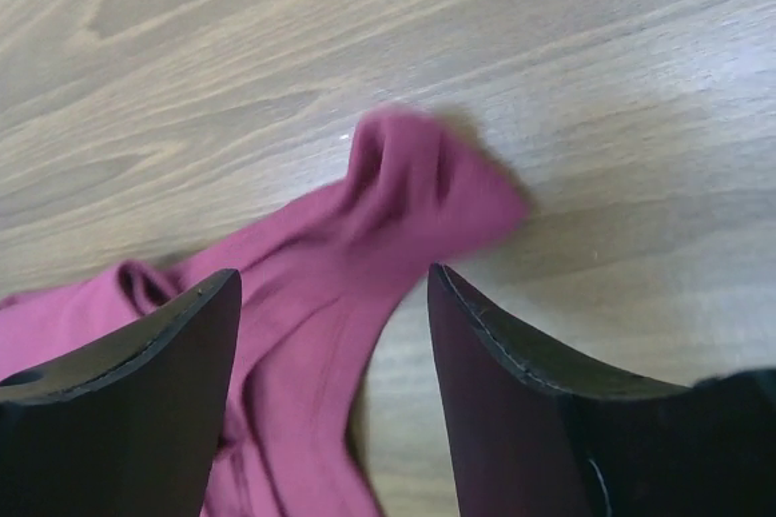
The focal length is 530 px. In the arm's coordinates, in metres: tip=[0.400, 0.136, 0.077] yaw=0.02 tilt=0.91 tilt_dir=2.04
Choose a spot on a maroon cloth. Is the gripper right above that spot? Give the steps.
Maroon cloth: at (329, 266)
Where the gripper would land: (403, 253)
Offset right in the image: about -0.031 m
Offset up in the image: about -0.007 m
Image right, in the arm's axes = (cos(yaw), sin(yaw)) = (cos(0.02), sin(0.02)) = (1.000, 0.020)
Image up, in the arm's axes = (-sin(yaw), cos(yaw)) = (-0.020, 1.000)
Move = offset right * image right + offset up * image up = -0.031 * (1.000, 0.020) + (-0.007) * (-0.020, 1.000) = (-0.031, -0.008) m
Target = tip + move = (0.400, 0.136) + (-0.031, -0.008) = (0.369, 0.128) m
Length of the move = sqrt((-0.031)^2 + (-0.008)^2) = 0.032 m
Lined up (within 0.02 m)? 0.032 >= 0.02, so no
